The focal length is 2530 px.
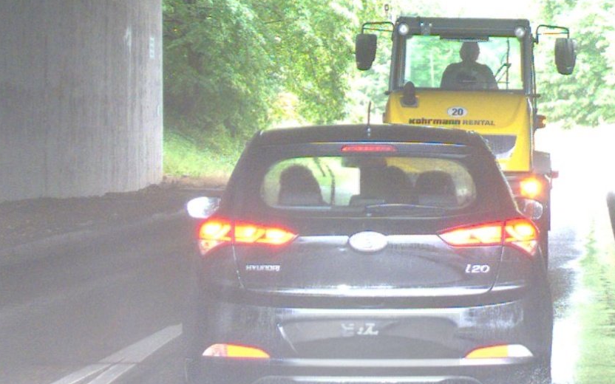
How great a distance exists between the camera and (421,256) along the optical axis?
11084mm

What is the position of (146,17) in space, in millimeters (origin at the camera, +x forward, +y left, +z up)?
(47589, 3013, 3254)

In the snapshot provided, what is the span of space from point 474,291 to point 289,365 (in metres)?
0.88

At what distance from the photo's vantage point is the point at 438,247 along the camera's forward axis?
11.0 meters

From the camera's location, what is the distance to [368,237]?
1109 cm

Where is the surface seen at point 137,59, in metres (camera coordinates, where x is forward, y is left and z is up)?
(46.89, 3.12, 2.43)

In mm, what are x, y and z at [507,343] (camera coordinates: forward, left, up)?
(11030, -870, -658)

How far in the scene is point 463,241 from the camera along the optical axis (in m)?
11.0

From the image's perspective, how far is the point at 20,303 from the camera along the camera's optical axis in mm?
20490

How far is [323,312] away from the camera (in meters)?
11.0

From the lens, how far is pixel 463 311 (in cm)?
1108

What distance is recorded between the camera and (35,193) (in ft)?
126

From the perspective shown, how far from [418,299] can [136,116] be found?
3599 centimetres

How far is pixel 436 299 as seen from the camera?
436 inches
